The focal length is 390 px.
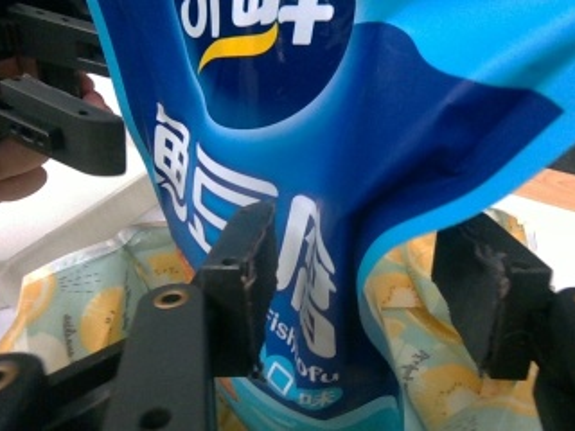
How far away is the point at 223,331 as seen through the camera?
7.4 cm

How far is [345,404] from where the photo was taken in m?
0.125

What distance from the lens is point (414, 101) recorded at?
0.226 feet

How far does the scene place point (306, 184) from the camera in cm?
10.1

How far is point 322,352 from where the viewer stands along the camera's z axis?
0.333ft

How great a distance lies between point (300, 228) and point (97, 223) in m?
0.277

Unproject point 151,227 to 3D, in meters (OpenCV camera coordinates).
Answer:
(-0.075, 0.006, 0.224)

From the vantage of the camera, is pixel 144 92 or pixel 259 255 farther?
pixel 144 92

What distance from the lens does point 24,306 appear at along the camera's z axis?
17.9 centimetres

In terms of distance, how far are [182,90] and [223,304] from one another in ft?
0.278

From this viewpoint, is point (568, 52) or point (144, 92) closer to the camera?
point (568, 52)

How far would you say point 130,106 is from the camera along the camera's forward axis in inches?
6.71

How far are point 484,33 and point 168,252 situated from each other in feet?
0.670

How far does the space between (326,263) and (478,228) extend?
0.116 feet

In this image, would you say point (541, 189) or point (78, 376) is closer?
point (78, 376)

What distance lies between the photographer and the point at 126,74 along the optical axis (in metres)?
0.161

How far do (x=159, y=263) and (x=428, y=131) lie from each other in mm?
196

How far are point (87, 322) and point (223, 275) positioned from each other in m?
0.146

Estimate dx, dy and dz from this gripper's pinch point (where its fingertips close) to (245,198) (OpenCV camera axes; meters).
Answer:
(-0.030, -0.011, 0.004)

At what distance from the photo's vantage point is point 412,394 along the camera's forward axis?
0.205 m

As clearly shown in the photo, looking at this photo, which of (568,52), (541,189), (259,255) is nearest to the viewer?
(568,52)

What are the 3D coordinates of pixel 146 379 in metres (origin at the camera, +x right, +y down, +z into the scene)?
(-0.018, 0.021, 0.052)

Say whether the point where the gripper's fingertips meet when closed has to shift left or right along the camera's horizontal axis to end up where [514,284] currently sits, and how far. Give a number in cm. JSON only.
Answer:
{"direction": "right", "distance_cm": 2.5}

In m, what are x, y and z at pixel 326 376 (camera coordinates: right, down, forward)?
(0.011, 0.045, 0.108)

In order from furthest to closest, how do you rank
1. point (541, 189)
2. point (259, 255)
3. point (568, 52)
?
point (541, 189)
point (259, 255)
point (568, 52)

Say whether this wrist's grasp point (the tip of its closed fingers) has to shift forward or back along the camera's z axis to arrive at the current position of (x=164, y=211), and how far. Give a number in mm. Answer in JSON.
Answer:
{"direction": "forward", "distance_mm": 60}

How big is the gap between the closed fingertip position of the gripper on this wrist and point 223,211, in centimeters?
3.9
